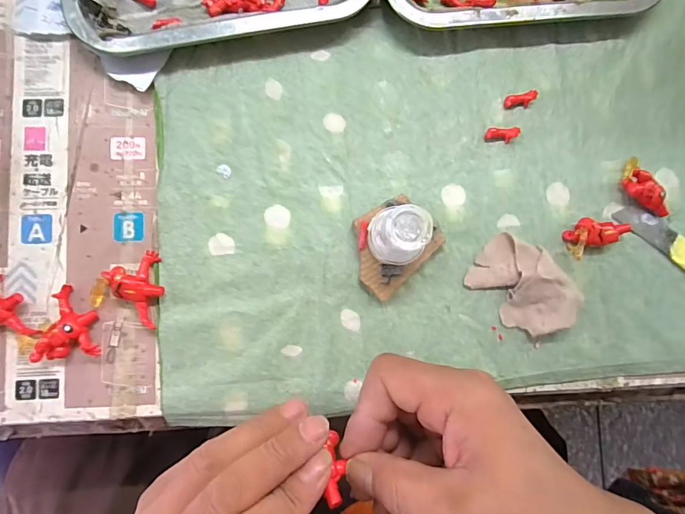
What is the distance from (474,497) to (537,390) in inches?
5.92

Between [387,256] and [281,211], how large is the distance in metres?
0.080

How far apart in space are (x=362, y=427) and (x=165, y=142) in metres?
0.227

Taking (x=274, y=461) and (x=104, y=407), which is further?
(x=104, y=407)

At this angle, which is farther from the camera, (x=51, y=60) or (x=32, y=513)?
(x=32, y=513)

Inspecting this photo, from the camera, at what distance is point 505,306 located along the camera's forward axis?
0.283 m

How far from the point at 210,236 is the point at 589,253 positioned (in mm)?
270

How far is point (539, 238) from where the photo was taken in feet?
0.952

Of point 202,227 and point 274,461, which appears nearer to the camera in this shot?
point 274,461

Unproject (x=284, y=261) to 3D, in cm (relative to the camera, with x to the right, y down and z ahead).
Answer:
(-4.0, 0.3, 27.7)

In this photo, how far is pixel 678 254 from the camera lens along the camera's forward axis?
290mm

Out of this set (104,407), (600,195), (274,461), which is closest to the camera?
(274,461)

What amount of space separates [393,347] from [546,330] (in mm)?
104

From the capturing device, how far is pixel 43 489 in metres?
0.399

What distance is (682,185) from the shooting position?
295mm

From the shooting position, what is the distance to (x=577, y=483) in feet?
0.566

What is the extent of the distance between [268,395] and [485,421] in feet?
0.487

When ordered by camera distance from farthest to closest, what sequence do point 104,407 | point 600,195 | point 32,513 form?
point 32,513
point 600,195
point 104,407

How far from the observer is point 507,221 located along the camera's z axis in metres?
0.289

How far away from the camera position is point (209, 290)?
0.274 m

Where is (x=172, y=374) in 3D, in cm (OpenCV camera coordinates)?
(-11.3, 7.9, 26.7)

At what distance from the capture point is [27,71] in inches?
11.02

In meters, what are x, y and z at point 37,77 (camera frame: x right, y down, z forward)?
(-0.213, -0.125, 0.280)
